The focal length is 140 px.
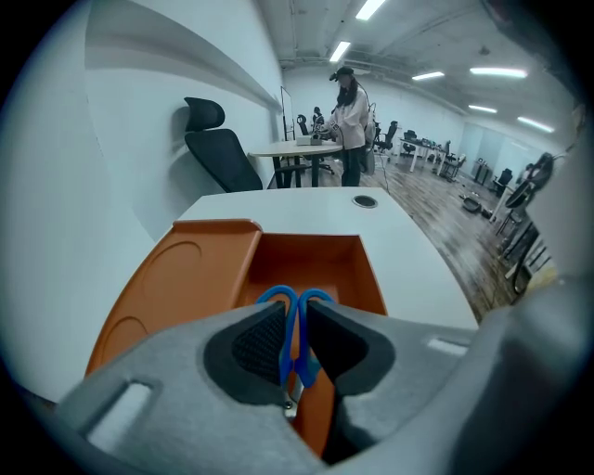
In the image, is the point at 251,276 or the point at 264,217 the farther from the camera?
the point at 264,217

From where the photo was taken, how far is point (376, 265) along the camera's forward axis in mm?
192

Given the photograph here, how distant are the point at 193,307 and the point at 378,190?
480 mm

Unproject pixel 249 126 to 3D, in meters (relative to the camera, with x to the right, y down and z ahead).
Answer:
(-0.521, -1.210, 1.282)

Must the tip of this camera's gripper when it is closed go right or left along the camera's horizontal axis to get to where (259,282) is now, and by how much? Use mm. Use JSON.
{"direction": "left", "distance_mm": 57}

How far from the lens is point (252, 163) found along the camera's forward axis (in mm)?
1414

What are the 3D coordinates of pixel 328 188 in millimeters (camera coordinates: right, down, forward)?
(96, -138, 399)

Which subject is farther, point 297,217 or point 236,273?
point 297,217

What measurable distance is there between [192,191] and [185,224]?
62.6 cm

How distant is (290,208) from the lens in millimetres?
329

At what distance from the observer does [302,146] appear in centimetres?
122.9

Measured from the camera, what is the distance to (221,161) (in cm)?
61.5

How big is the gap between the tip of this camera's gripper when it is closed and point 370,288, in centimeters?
6.6

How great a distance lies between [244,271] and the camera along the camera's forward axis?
0.120 m

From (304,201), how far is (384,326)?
1.044 ft

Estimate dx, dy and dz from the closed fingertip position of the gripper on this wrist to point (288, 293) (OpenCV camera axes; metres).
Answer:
(-0.014, -0.004, 0.001)

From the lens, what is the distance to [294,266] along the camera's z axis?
7.62 inches

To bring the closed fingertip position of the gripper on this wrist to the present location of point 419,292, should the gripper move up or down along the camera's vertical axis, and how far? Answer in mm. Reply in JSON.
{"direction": "down", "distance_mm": 28}

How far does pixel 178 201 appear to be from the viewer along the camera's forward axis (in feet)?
1.711

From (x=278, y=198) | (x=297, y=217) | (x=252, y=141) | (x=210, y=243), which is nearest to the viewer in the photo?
(x=210, y=243)

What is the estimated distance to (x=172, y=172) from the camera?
0.463m

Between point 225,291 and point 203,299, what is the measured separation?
0.021 metres

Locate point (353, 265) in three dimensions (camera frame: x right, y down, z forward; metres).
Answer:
(0.075, 0.041, 0.172)

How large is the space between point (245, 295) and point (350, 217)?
0.811 ft

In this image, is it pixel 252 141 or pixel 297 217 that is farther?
pixel 252 141

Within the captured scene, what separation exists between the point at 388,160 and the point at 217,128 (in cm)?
452.6

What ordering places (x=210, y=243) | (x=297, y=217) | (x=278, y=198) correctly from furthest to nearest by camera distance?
1. (x=278, y=198)
2. (x=297, y=217)
3. (x=210, y=243)
